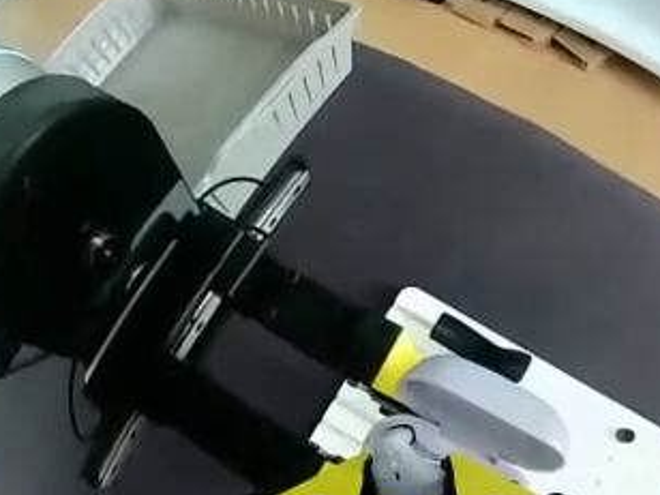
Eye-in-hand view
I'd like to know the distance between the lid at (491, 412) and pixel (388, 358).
about 1.5 inches
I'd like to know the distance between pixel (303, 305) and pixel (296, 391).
about 8.0 inches
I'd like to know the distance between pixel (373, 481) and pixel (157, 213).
about 3.9 inches
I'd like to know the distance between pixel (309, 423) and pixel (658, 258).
about 12.1 inches
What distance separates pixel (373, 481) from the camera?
about 4.0 inches
